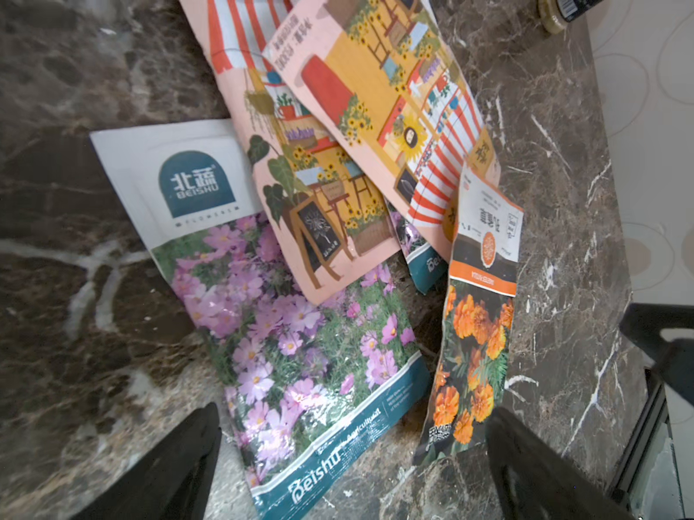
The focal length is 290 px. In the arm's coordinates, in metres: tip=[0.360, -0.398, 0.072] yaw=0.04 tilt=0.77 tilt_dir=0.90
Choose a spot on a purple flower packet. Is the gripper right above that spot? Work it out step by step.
Purple flower packet: pixel (286, 343)
Spot straight below the gripper: (293, 383)
Offset right in the image ≈ -0.003 m
Offset up in the image ≈ 0.017 m
Image right, in the arm's axes = (cos(yaw), sin(yaw)) = (cos(0.04), sin(0.04)) = (0.999, 0.040)
Image up, in the arm's axes = (-sin(yaw), cos(yaw)) = (-0.040, 0.999)
Move = offset right × image right + offset up × image up = -0.003 × (0.999, 0.040) + 0.017 × (-0.040, 0.999) = (-0.004, 0.017) m
Goal = tip + move = (0.360, -0.398) + (-0.004, 0.017) = (0.356, -0.381) m
Distance to move = √((-0.004)² + 0.017²) = 0.017 m
Lined up (within 0.02 m)? 0.017 < 0.02, so yes
